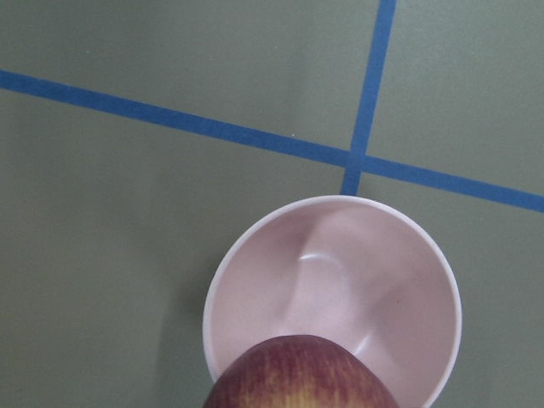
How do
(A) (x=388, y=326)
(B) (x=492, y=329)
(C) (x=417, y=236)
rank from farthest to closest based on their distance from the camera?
(B) (x=492, y=329) > (A) (x=388, y=326) > (C) (x=417, y=236)

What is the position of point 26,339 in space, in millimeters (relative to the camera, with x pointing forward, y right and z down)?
(230, -142, 79)

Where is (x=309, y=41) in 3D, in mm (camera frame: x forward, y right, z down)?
(235, 22, -96)

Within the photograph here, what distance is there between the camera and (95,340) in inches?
9.16

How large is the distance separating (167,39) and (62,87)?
0.213 ft

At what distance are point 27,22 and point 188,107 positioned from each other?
101 millimetres

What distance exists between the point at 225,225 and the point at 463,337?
165 mm

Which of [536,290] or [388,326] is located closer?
[388,326]

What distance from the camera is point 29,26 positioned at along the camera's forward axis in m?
0.223

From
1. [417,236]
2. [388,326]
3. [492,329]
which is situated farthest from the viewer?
[492,329]

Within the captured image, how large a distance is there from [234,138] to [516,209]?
0.591ft

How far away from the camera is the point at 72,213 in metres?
0.229

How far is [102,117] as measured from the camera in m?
0.228

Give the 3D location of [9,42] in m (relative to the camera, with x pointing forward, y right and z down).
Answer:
(0.223, -0.147, -0.091)

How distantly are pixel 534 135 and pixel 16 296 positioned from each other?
0.325 meters

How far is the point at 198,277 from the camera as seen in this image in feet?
0.773

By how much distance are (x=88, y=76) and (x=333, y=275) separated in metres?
0.180

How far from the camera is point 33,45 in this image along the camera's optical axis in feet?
0.735

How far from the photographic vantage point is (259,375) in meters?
0.144

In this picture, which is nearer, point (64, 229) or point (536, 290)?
point (64, 229)

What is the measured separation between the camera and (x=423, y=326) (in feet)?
0.681

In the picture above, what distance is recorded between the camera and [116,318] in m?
0.233
